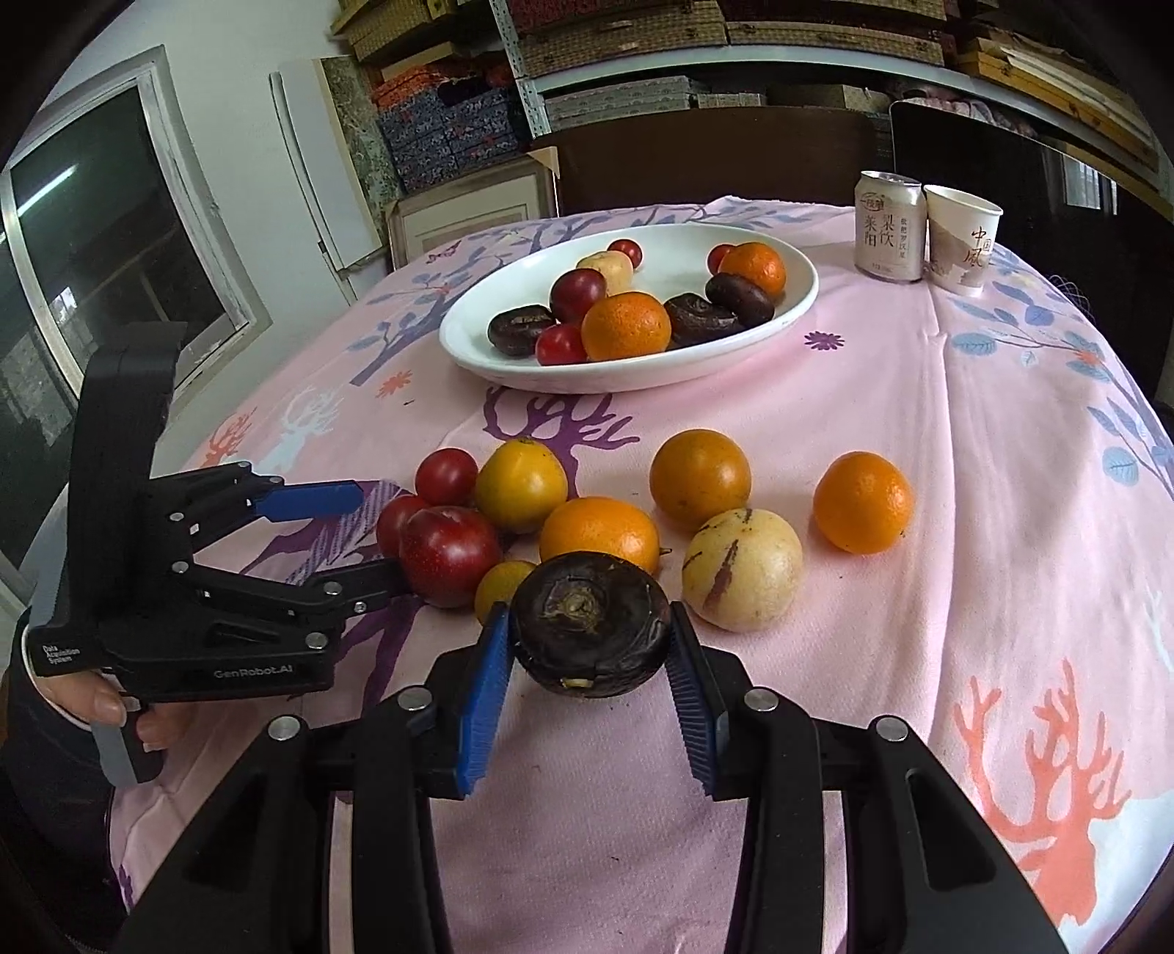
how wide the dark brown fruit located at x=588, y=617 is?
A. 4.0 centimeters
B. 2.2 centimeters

A.

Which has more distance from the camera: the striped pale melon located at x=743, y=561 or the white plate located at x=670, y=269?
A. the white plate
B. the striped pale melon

A.

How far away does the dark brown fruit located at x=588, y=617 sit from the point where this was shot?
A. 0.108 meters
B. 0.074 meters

A.

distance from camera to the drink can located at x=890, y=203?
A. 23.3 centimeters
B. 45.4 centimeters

A.

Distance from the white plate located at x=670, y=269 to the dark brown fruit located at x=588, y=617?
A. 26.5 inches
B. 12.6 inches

B.

